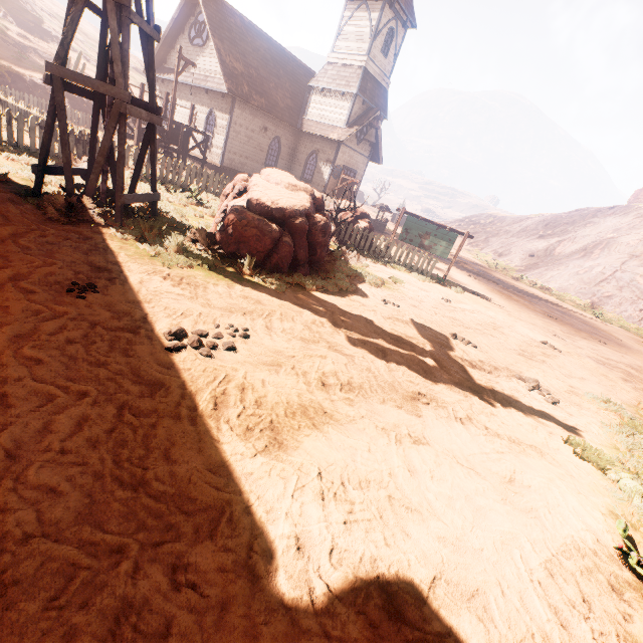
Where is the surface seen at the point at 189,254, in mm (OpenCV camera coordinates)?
(-2559, -1294, 6227)

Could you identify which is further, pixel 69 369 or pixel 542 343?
pixel 542 343

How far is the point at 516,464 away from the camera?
388 centimetres

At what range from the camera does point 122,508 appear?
2.02m

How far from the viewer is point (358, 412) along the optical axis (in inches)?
146

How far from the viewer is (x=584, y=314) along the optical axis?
23625mm

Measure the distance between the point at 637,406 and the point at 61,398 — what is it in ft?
35.8

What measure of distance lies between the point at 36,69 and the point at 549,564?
3731 cm

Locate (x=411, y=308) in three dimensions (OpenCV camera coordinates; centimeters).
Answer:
(244, -34, 872)

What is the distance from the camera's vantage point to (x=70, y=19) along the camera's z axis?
5.52 m

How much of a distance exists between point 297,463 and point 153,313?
2.74 meters

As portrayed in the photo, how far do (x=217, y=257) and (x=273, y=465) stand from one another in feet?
17.2

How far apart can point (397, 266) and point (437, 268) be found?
229 inches

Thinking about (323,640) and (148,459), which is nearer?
(323,640)

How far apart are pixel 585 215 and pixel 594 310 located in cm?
3276

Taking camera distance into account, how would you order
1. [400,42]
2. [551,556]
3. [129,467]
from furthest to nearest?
[400,42]
[551,556]
[129,467]

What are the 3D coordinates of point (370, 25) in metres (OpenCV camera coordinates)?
(3.09, -18.77, 20.39)

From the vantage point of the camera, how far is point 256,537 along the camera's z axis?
6.99ft

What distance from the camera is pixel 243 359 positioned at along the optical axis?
3898 mm

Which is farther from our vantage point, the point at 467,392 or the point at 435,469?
the point at 467,392

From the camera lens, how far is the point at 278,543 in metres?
2.14

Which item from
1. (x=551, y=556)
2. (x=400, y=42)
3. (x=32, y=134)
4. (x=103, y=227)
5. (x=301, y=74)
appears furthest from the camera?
(x=301, y=74)

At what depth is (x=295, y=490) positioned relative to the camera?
2539mm
